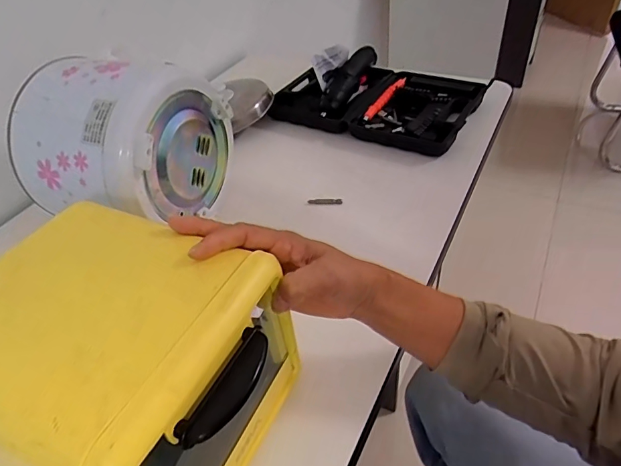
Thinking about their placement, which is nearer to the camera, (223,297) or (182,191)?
(223,297)

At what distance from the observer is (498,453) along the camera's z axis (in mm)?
551

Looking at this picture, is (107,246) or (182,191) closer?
(107,246)

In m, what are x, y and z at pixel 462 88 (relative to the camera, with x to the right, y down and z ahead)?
(0.262, -0.250, 0.751)

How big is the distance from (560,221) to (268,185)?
5.232 feet

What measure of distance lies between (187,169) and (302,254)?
0.254 meters

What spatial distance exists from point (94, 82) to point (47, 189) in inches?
5.29

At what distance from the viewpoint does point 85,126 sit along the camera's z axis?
449 mm

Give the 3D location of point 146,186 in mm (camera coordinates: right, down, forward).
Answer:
(-177, -50, 469)

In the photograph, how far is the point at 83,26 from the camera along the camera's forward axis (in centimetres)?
68.7

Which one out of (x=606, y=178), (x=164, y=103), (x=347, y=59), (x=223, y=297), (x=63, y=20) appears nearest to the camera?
(x=223, y=297)

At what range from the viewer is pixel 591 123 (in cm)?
240.7

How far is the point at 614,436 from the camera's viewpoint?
0.322m

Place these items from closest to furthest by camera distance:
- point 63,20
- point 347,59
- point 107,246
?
point 107,246 < point 63,20 < point 347,59

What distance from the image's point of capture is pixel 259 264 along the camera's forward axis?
30.9 cm

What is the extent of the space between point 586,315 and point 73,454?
220.6 cm

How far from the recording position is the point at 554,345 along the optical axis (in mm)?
349

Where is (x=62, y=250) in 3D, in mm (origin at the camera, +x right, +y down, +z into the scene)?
(-192, 14, 337)

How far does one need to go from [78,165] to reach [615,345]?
0.530 meters

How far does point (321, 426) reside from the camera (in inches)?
15.07

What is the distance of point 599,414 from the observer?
0.331 meters

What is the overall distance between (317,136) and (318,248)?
44.8 centimetres

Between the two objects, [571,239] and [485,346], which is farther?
[571,239]
